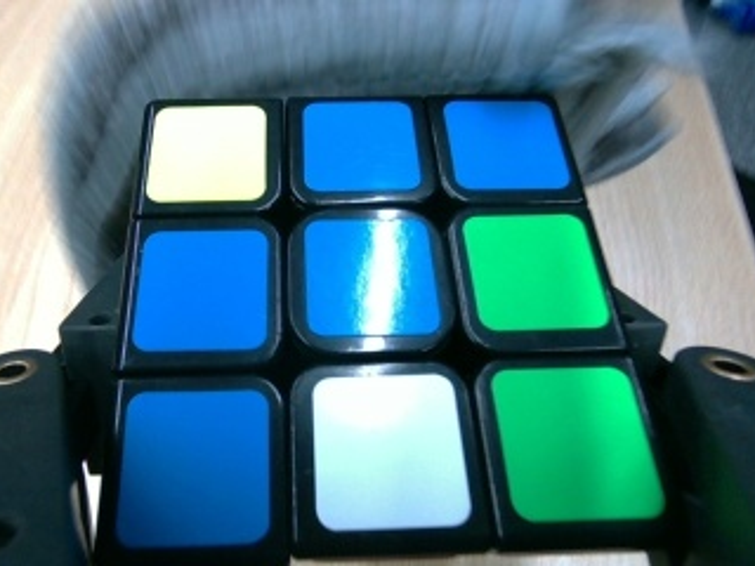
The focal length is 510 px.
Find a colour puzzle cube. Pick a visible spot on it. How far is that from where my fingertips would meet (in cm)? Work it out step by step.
Where the fingertips would meet: pixel (350, 292), depth ≈ 11.2 cm
Colour puzzle cube: pixel (383, 406), depth ≈ 6.5 cm
Ahead = object depth - fingertip depth = 6.5 - 11.2 = -4.7 cm
Right of the fingertips ≈ 0.0 cm
Down from the fingertips ≈ 1.4 cm
Straight-line distance = √(ahead² + right² + down²) = √((-4.7)² + 0.0² + 1.4²) = 4.9 cm
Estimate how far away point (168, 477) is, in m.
0.062
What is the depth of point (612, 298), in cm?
7.0
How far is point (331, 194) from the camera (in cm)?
7.8
